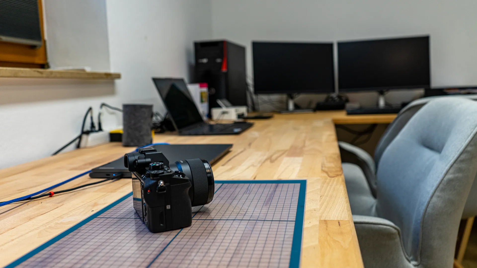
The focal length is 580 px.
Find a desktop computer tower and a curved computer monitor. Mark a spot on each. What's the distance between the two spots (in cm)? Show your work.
Desktop computer tower: at (221, 70), depth ≈ 313.6 cm
Curved computer monitor: at (383, 64), depth ≈ 334.1 cm
Gap across the image ≈ 92.9 cm
Depth gap = 334.1 - 313.6 = 20.5 cm
Distance = √(gap across the image² + depth gap²) = √(92.9² + 20.5²) = 95.1 cm
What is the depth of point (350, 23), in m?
3.577
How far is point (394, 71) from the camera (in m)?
3.334
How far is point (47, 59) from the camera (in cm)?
216.5
